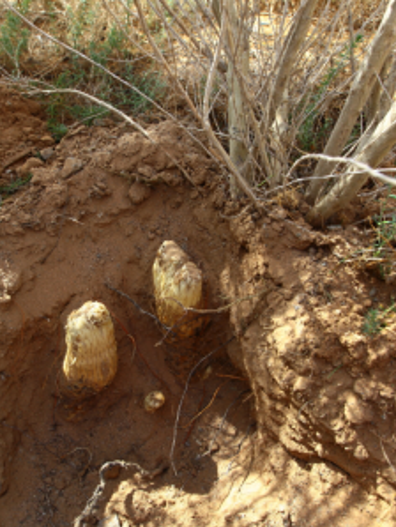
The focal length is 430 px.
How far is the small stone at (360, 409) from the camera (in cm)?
179.0
